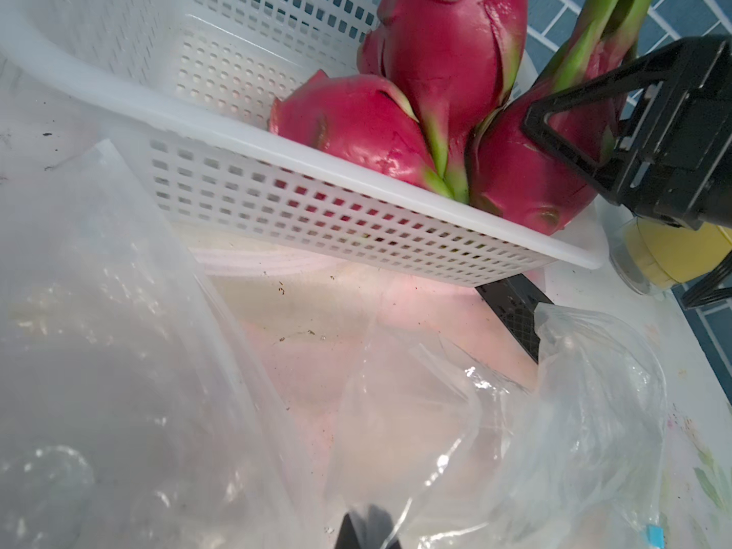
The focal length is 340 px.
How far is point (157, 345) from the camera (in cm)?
18.7
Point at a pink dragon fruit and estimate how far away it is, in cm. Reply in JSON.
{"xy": [445, 49], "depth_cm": 19.7}
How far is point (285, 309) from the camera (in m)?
0.230
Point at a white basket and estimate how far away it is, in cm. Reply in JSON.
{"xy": [162, 58], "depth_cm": 25.5}
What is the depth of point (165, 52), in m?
0.258
